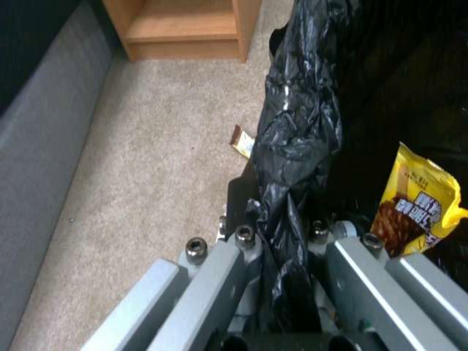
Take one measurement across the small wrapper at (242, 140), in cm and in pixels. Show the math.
True size ≈ 4.2 cm
Edges: (235, 149), (248, 135)
Size in the image = √((248 − 235)² + (149 − 135)²) = 19 px
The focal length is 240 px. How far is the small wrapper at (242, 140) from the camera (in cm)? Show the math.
Distance from the camera = focal length × true size / size in the image = 240 × 4.2 / 19 = 53.1 cm
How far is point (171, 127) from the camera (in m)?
0.631
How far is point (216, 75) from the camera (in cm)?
68.9
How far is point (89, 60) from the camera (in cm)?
68.4
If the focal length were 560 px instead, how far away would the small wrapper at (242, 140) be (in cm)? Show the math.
Distance from the camera = focal length × true size / size in the image = 560 × 4.2 / 19 = 123.8 cm
